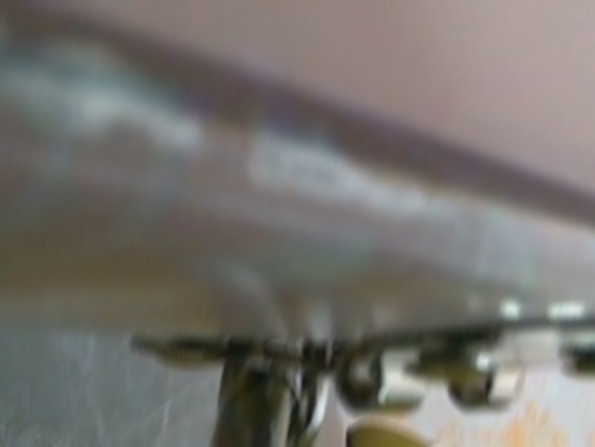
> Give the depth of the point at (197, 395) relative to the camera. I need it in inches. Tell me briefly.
Looks like 13.5 in.
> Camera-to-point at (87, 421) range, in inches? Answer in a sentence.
That's 9.8 in.
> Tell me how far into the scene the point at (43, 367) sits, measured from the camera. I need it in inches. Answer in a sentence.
Its depth is about 8.9 in.
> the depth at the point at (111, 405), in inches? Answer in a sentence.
I'd say 10.5 in.
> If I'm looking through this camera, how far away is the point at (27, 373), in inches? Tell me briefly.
Maybe 8.6 in.
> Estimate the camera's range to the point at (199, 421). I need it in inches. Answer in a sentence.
The camera is 13.5 in from the point at (199, 421).
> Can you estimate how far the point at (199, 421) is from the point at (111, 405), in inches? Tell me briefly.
Just about 3.3 in.
